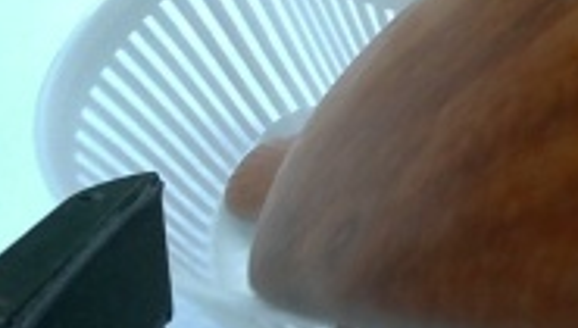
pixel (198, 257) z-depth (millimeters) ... 252
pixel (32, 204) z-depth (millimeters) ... 301
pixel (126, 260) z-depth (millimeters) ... 84
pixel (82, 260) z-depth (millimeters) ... 76
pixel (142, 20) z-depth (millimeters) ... 208
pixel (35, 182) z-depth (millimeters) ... 308
